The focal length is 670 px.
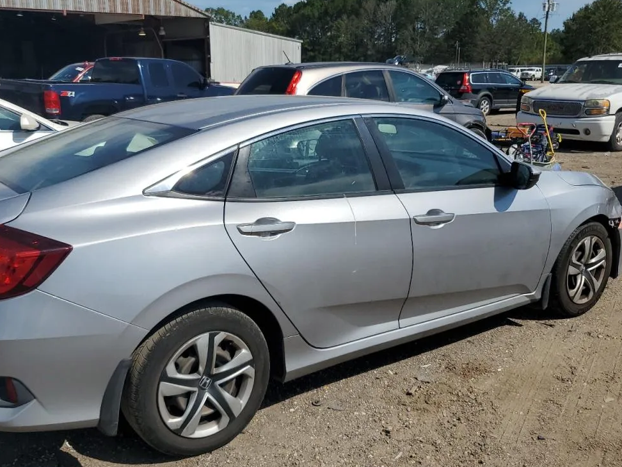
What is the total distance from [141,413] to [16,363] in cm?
57

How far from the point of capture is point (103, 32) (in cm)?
3318

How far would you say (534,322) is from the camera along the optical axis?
480 cm

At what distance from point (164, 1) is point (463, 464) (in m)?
25.5

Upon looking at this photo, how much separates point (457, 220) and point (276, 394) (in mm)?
1406

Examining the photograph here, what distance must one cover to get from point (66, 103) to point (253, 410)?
31.0 feet

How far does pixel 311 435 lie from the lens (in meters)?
3.30

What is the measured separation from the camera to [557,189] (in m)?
4.48

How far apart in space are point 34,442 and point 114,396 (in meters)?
0.73

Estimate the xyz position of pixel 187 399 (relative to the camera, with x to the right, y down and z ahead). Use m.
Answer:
(-0.55, 0.73, 2.95)

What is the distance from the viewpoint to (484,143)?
13.9ft

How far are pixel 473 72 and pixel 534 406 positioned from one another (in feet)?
69.9

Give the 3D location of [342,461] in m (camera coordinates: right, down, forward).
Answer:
(0.14, 1.05, 3.10)

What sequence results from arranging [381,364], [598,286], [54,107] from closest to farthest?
[381,364] → [598,286] → [54,107]

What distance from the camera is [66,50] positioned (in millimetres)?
37069

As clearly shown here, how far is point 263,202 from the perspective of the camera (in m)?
3.13

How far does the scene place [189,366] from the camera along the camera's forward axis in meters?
2.92

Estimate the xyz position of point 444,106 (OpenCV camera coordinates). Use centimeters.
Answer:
(185, -177, 947)

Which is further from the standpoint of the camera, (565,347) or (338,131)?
(565,347)

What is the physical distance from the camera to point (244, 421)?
3168 mm

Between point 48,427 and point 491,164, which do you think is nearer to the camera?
point 48,427

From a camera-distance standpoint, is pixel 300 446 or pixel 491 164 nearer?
pixel 300 446

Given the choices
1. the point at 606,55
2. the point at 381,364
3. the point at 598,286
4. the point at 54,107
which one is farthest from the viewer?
the point at 606,55
